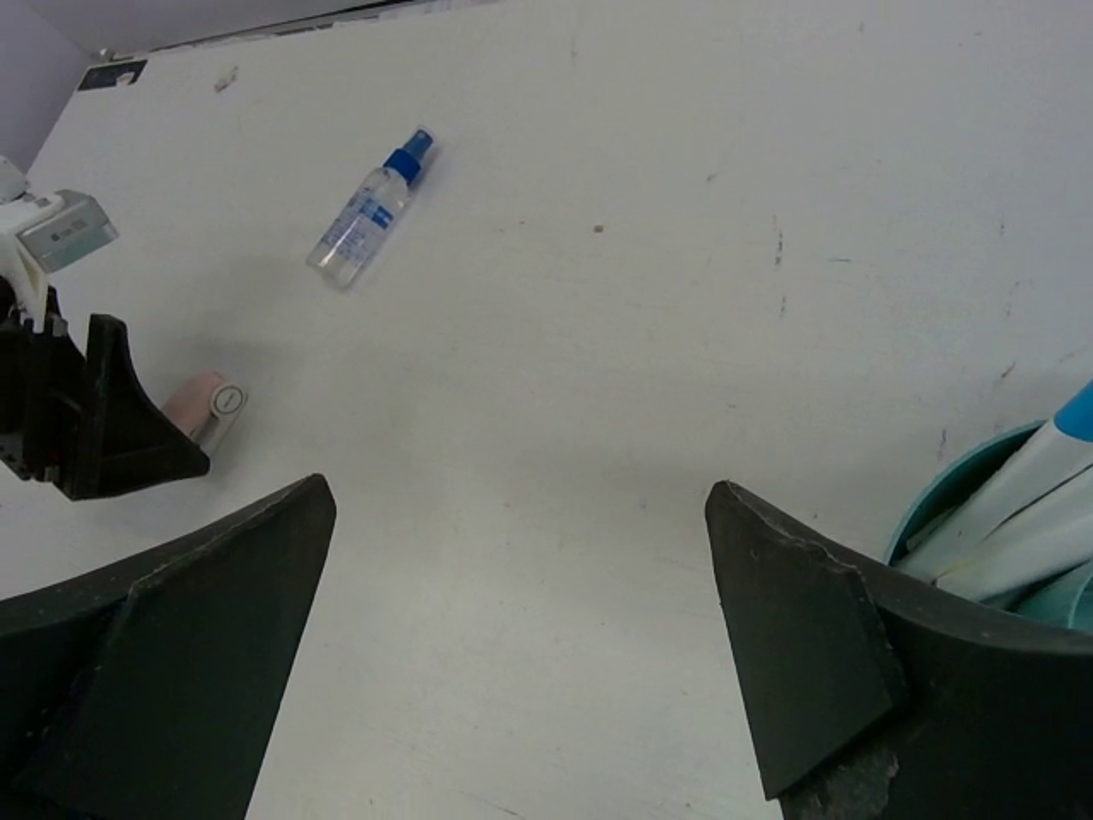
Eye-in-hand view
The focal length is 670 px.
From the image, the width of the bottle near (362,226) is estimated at 3.1 centimetres.
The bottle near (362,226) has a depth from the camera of 47.4 centimetres.
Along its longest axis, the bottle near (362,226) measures 12.8 centimetres.
